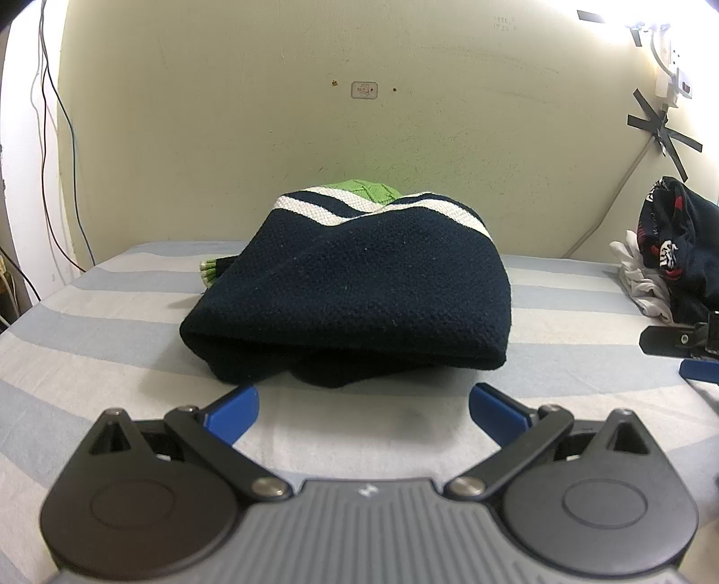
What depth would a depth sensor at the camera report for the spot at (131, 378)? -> It's about 17.1 cm away.
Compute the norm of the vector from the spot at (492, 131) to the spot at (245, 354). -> 39.0 cm or so.
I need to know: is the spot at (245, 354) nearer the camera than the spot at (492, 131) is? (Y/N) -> Y.
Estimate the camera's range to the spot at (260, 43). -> Its depth is about 29.5 cm.
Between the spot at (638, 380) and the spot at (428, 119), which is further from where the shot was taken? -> I'd go with the spot at (428, 119).
